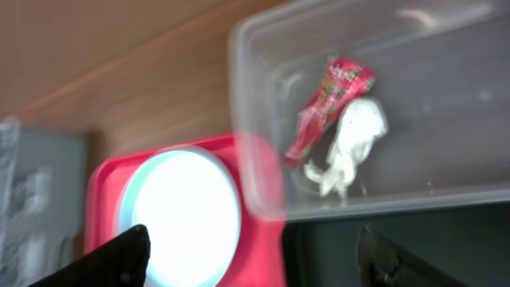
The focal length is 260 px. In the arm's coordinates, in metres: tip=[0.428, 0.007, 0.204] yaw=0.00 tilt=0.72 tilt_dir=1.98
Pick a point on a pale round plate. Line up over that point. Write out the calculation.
Pale round plate: at (179, 200)
Going straight down, the gripper lands at: (300, 219)
Error right in the image ≈ -0.179 m
Error up in the image ≈ 0.013 m
Image right, in the arm's axes = (cos(yaw), sin(yaw)) = (cos(0.00), sin(0.00)) = (1.000, 0.000)
Image up, in the arm's axes = (-sin(yaw), cos(yaw)) = (0.000, 1.000)
Move = error right · image right + error up · image up = -0.179 · (1.000, 0.000) + 0.013 · (0.000, 1.000) = (-0.179, 0.013) m
Goal = tip + move = (0.428, 0.007) + (-0.179, 0.013) = (0.249, 0.020) m
Distance to move = √((-0.179)² + 0.013²) = 0.179 m
Lined up before the move (within 0.02 m)? 0.179 ≥ 0.02, so no
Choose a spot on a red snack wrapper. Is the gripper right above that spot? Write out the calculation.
Red snack wrapper: at (349, 79)
Going straight down, the gripper lands at: (300, 219)
Error right in the image ≈ 0.046 m
Error up in the image ≈ 0.147 m
Image right, in the arm's axes = (cos(yaw), sin(yaw)) = (cos(0.00), sin(0.00)) = (1.000, 0.000)
Image up, in the arm's axes = (-sin(yaw), cos(yaw)) = (0.000, 1.000)
Move = error right · image right + error up · image up = 0.046 · (1.000, 0.000) + 0.147 · (0.000, 1.000) = (0.046, 0.147) m
Goal = tip + move = (0.428, 0.007) + (0.046, 0.147) = (0.474, 0.154) m
Distance to move = √(0.046² + 0.147²) = 0.154 m
Lined up (within 0.02 m)? 0.154 ≥ 0.02, so no
